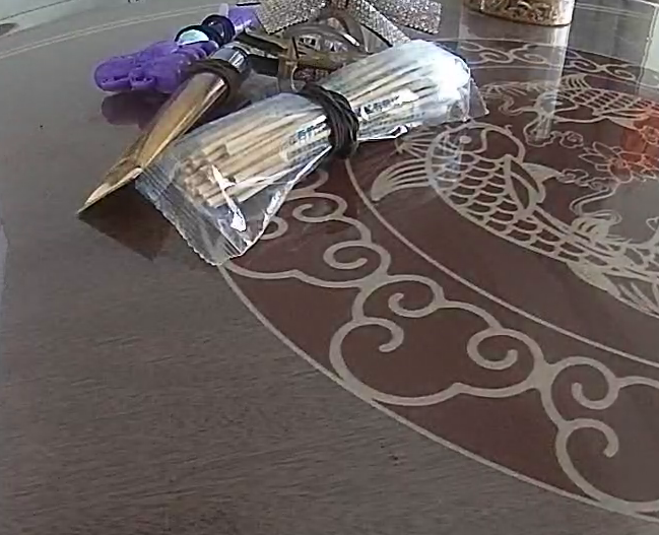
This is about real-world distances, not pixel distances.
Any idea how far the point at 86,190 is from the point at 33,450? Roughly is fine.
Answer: 5 inches.
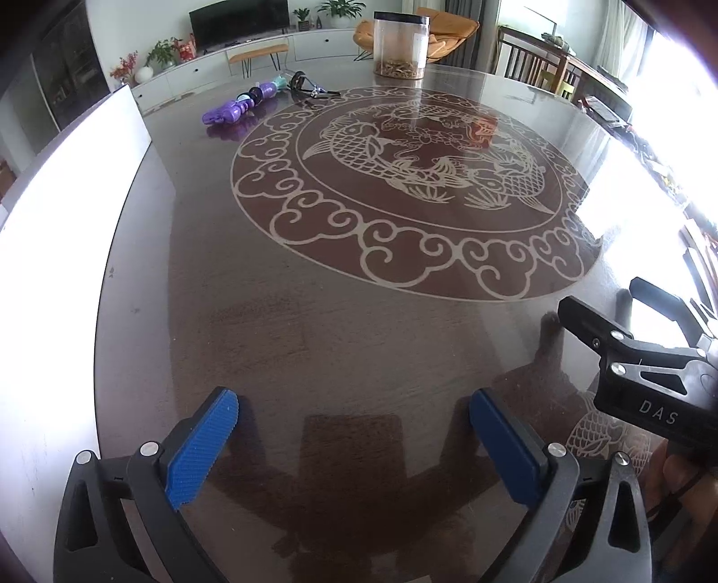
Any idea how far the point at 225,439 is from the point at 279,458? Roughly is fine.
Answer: 1 inch.
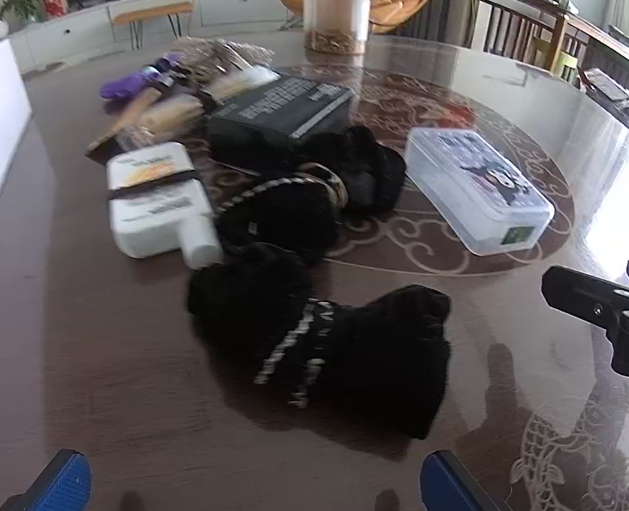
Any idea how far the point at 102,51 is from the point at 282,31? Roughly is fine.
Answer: 95 inches.
